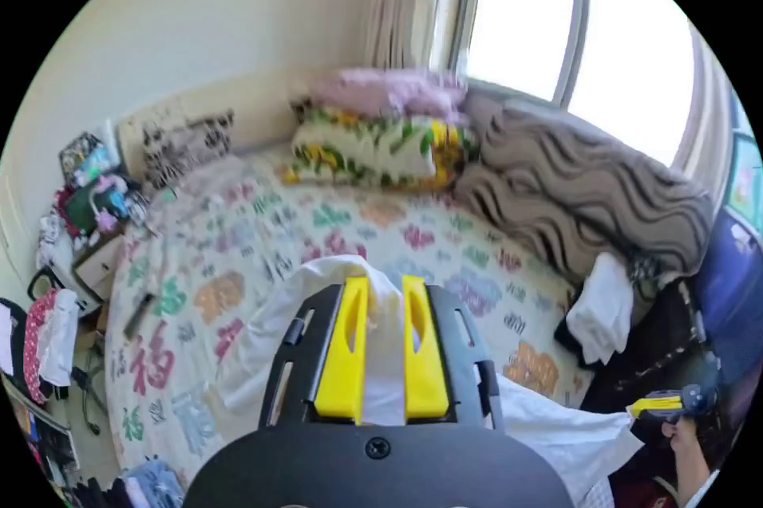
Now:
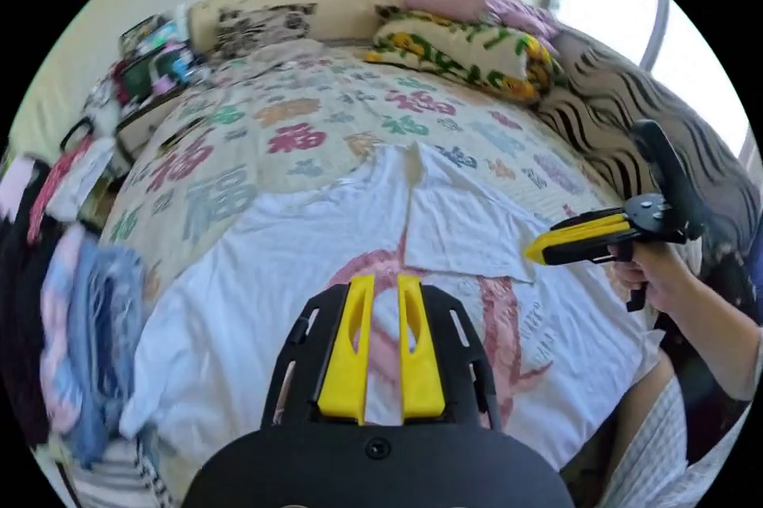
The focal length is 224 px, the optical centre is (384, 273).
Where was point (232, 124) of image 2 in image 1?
[179, 316]
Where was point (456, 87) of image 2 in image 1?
[371, 199]
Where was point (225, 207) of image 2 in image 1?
[208, 426]
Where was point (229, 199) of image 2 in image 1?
[208, 419]
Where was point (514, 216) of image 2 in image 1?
hidden
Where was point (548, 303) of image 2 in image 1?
hidden
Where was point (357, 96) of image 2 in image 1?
[275, 265]
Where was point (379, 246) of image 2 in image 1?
hidden
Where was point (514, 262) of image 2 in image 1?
hidden
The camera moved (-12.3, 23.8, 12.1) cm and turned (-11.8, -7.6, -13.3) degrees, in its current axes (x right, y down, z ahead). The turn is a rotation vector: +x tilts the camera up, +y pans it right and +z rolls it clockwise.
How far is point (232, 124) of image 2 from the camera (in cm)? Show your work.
Same point in image 1: (179, 316)
Lens distortion: too large to triangulate
Estimated depth ≈ 37.8 cm
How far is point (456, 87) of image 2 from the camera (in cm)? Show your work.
Same point in image 1: (371, 199)
Lens distortion: too large to triangulate
Estimated depth ≈ 61.4 cm
